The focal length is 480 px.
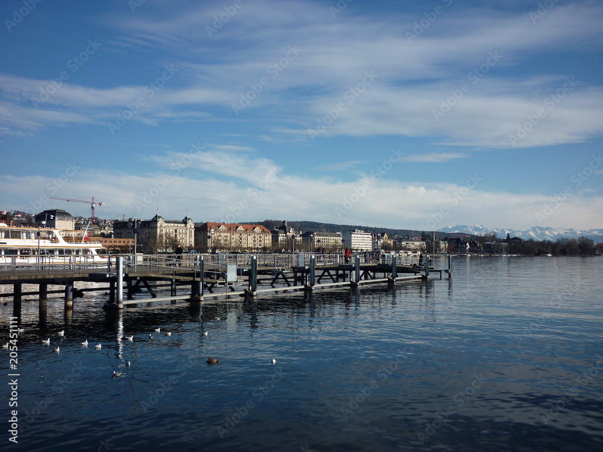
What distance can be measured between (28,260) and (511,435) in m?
50.9

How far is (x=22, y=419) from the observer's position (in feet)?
43.3

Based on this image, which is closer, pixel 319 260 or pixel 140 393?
pixel 140 393

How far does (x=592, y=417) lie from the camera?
44.8ft

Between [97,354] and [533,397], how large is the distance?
17102mm

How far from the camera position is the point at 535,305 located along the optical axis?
38250 mm

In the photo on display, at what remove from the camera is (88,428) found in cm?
1260

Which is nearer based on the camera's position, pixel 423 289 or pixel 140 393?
pixel 140 393

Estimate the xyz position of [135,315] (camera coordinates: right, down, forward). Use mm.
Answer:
(-11045, 5975, 31828)

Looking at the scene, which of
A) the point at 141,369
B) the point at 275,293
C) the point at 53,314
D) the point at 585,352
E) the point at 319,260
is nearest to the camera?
the point at 141,369

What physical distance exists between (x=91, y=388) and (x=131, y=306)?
2140 centimetres

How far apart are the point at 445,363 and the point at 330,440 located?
892 cm

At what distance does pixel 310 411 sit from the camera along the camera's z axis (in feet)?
46.0

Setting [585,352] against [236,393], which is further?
[585,352]

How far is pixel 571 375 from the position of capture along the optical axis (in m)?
17.8

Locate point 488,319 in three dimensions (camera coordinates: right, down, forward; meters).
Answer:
(12.19, 6.07, 31.06)

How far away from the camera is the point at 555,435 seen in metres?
12.5

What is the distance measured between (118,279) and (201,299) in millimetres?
8229

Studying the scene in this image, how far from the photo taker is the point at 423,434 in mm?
12453

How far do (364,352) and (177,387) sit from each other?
8741 mm

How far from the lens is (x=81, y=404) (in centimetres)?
1431

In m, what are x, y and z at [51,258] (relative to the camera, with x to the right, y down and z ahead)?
(-26.77, 3.52, 51.09)

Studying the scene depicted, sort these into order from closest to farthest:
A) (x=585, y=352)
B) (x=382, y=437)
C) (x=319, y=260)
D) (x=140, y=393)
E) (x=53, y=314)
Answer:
(x=382, y=437) → (x=140, y=393) → (x=585, y=352) → (x=53, y=314) → (x=319, y=260)
